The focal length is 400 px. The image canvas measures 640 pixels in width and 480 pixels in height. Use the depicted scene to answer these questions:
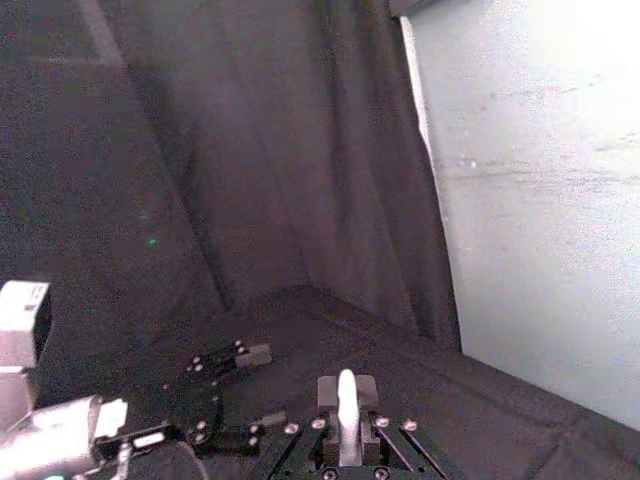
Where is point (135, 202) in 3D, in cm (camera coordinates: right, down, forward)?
(-32.8, -6.8, 70.1)

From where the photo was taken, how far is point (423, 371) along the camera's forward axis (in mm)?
485

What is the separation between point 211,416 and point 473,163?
64.1 cm

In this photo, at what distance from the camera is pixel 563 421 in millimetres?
365

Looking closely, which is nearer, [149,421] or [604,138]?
[149,421]

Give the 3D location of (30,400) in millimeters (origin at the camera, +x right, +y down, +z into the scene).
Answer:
(-205, 114, 277)

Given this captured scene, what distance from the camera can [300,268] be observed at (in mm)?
877

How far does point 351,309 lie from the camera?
2.289ft

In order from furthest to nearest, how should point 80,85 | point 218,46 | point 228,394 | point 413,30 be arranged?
point 413,30, point 218,46, point 80,85, point 228,394

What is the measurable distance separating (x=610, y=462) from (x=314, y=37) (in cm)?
75.0

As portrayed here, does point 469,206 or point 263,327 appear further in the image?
point 469,206

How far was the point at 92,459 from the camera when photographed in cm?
30.4

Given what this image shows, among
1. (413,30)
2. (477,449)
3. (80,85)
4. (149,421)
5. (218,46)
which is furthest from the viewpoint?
(413,30)

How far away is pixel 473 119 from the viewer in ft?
2.340

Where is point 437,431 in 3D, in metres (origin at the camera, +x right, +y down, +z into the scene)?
(0.120, 0.194, 0.396)

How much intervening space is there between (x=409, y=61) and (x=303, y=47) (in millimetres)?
209

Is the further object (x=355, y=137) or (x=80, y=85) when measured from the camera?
(x=355, y=137)

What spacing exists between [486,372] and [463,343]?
0.508 metres

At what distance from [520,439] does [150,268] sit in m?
0.640

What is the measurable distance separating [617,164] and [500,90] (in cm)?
21.2

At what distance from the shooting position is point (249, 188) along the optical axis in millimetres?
791

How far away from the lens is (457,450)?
37.0 centimetres

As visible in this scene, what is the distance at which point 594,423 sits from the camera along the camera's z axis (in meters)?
0.353
